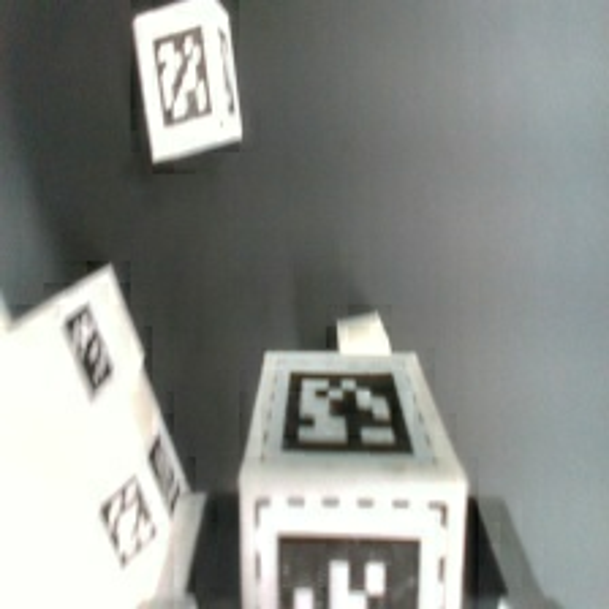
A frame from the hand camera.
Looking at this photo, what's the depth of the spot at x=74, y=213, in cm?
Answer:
About 20.2 centimeters
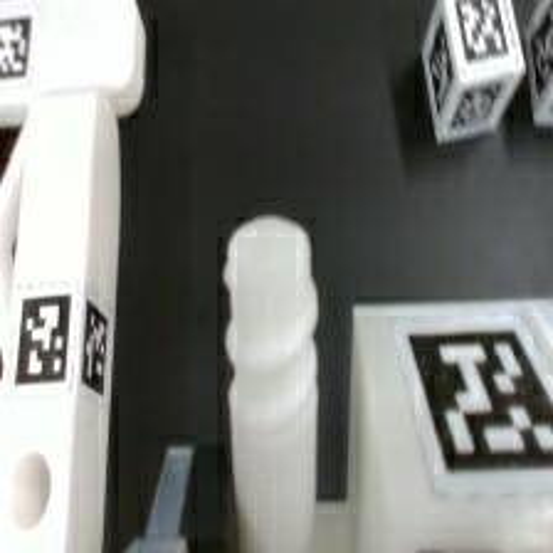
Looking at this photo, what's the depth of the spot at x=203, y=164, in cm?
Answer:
About 20.2 centimeters
